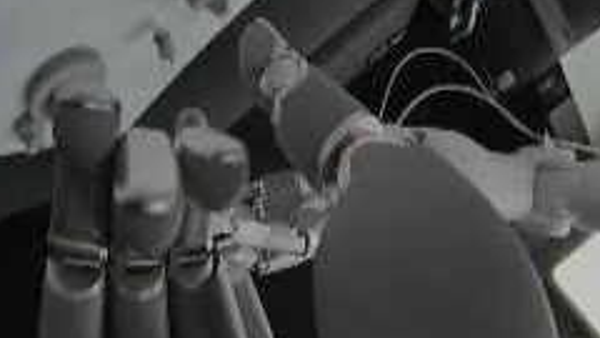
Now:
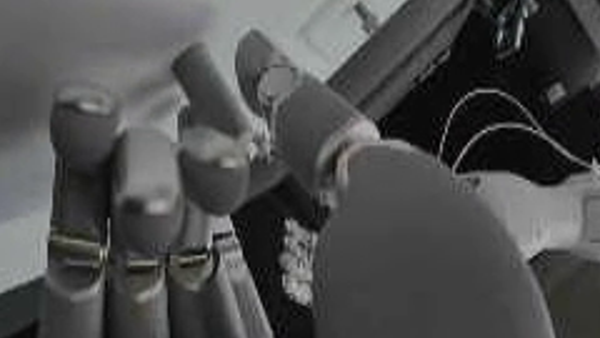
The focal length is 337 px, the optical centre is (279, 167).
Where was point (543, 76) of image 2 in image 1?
[495, 68]
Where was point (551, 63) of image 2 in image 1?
[503, 51]
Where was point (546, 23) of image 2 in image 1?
[501, 14]
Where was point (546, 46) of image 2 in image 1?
[499, 33]
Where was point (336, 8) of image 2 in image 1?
out of view
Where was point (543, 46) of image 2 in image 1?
[496, 33]
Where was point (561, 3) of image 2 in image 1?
out of view
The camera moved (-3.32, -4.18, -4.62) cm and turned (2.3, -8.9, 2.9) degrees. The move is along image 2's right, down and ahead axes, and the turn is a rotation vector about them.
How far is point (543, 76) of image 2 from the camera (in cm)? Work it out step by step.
Same point in image 1: (495, 68)
Lens distortion: too large to triangulate
Depth by eye ≈ 98.2 cm
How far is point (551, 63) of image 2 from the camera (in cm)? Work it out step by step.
Same point in image 1: (503, 51)
Lens distortion: too large to triangulate
Depth by eye ≈ 94.6 cm
